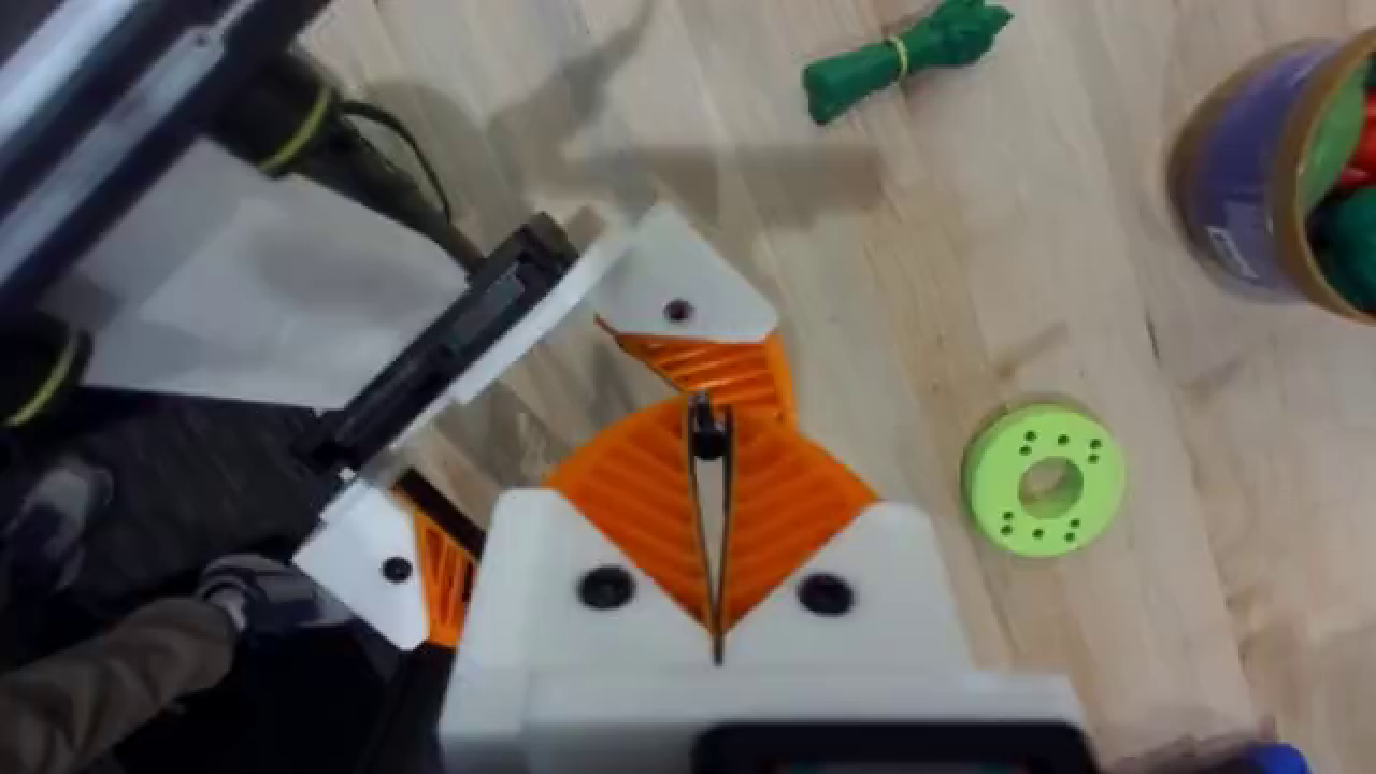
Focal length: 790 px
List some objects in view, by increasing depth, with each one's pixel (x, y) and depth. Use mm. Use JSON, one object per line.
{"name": "purple cylindrical container", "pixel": [1235, 168], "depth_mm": 366}
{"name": "green toy figure", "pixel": [957, 33], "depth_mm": 379}
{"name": "lime green disc", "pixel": [1043, 480], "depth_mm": 462}

